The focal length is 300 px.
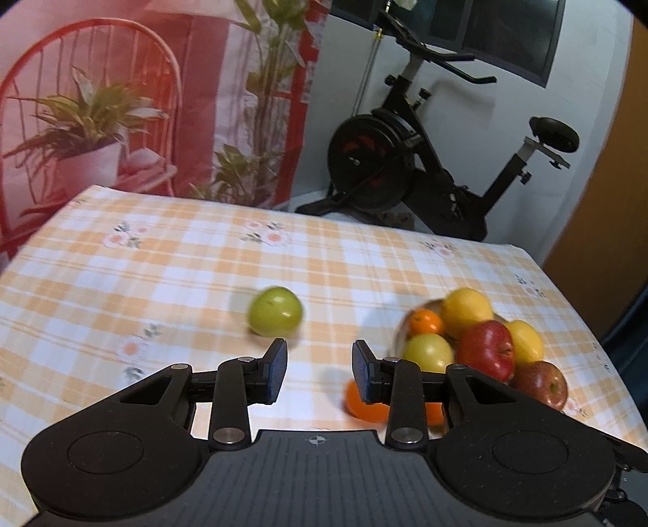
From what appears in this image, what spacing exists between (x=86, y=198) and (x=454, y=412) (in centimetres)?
54.6

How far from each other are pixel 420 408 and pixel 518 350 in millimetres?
250

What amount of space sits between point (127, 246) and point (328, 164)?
1.303 m

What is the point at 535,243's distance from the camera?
1.132 m

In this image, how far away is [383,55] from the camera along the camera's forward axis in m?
1.286

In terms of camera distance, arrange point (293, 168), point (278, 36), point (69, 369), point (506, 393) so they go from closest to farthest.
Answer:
point (506, 393) < point (69, 369) < point (278, 36) < point (293, 168)

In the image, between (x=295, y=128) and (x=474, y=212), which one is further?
(x=474, y=212)

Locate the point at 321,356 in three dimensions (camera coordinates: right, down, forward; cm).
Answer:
(0.4, 7.2, 26.2)

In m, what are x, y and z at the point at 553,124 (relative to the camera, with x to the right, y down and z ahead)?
(0.749, -0.477, 0.650)

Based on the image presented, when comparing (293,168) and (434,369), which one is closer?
(434,369)

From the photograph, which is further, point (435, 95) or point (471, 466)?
point (435, 95)

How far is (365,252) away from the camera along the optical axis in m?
0.406

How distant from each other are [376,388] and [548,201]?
4.623ft

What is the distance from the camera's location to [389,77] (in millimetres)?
1075

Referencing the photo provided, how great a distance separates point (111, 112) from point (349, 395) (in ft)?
1.894

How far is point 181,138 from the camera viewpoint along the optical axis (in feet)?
1.892

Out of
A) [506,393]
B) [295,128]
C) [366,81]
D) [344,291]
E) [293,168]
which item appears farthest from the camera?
[366,81]

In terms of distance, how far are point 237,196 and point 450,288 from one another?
666mm

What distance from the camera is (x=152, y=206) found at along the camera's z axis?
0.395m

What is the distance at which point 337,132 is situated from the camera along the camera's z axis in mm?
1360

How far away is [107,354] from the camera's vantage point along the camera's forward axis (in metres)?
0.209

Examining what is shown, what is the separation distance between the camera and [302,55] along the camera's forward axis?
0.724 m

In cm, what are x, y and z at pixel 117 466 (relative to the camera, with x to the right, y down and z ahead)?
(-4.2, 4.0, 4.3)
